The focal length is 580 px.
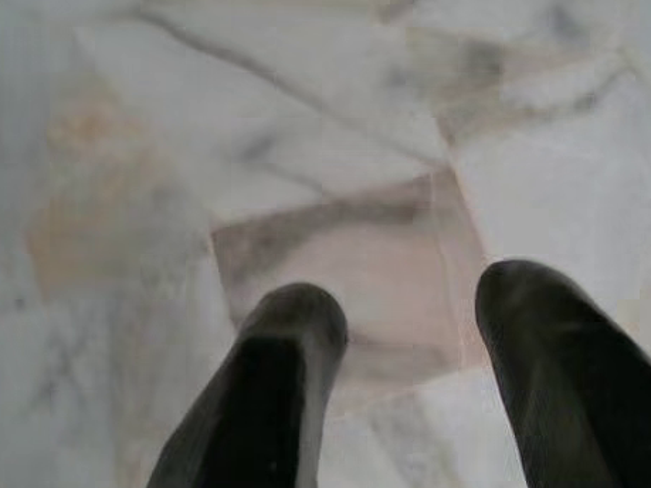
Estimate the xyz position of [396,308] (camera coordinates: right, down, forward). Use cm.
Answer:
(8.6, 7.9, 68.5)

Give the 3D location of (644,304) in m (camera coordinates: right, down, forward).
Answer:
(0.390, 0.074, 0.690)

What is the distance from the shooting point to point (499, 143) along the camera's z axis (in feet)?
2.455

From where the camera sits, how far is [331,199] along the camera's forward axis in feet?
2.382

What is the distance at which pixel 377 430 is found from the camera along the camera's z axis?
64.5 cm

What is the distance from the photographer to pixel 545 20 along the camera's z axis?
81.3 cm

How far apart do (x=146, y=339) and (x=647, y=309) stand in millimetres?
607

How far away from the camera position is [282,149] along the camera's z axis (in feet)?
2.465

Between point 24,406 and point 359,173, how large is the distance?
0.492 m

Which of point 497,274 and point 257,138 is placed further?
point 257,138

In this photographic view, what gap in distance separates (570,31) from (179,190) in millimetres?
582

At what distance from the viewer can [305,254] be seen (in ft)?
2.312

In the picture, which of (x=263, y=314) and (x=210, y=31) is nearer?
(x=263, y=314)

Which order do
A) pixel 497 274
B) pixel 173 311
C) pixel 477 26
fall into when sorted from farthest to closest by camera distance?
pixel 477 26 > pixel 173 311 > pixel 497 274

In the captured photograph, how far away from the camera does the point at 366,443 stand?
64.1 centimetres

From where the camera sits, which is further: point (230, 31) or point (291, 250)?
point (230, 31)

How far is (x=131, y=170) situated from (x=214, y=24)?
0.253 m

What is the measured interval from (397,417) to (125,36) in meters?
0.655

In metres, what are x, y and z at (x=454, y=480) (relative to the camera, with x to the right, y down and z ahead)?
(0.146, 0.268, 0.631)

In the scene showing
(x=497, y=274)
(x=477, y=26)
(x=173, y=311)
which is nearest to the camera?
(x=497, y=274)

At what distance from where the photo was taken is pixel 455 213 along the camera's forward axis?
71.9 cm

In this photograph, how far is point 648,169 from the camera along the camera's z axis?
744 mm

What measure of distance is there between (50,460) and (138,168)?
372mm
